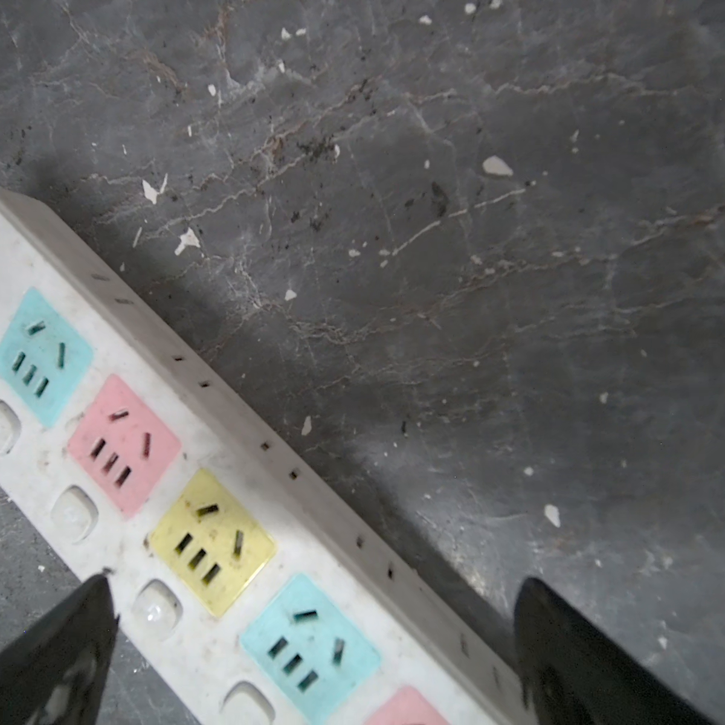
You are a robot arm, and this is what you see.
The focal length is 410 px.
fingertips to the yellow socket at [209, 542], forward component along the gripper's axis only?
Approximately 28 millimeters.
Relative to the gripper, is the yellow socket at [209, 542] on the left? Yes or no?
yes
